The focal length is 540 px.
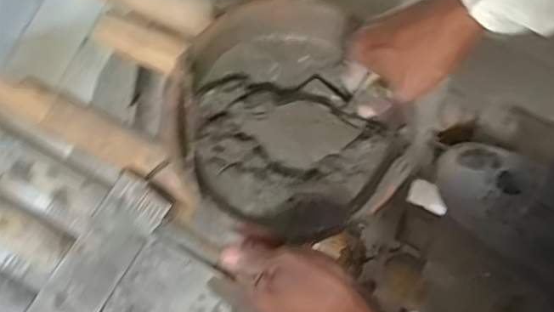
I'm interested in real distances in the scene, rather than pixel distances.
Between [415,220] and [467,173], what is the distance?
86mm

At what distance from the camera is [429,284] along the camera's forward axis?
0.65 m

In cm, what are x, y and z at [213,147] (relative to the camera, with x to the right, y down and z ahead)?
(-6.4, -0.9, 53.9)

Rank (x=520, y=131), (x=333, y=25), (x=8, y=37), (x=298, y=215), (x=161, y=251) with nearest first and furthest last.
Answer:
(x=298, y=215) < (x=333, y=25) < (x=161, y=251) < (x=520, y=131) < (x=8, y=37)

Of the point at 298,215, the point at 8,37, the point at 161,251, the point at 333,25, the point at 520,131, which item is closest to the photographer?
the point at 298,215

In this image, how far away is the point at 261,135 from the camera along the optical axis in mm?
538

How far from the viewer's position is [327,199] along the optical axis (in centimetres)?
51.8

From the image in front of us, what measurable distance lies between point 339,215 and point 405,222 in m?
0.20

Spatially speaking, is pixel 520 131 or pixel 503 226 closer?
pixel 503 226

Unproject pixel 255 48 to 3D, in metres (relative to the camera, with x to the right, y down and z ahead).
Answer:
(-0.025, -0.120, 0.594)

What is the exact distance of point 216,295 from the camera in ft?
2.08

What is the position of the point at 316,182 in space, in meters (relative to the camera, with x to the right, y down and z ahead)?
(0.036, 0.025, 0.524)

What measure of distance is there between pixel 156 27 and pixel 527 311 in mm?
570

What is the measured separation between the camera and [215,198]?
508 millimetres

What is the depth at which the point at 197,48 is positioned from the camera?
1.712 ft

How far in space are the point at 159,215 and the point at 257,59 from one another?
0.729 ft

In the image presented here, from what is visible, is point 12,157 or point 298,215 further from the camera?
point 12,157

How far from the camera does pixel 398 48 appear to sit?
17.43 inches

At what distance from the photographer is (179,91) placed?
51.3 cm

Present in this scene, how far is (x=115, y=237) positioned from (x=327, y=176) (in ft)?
0.88

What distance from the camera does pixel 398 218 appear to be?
67.4 centimetres

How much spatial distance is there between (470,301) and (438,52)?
340 millimetres

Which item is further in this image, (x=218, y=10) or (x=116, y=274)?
(x=218, y=10)
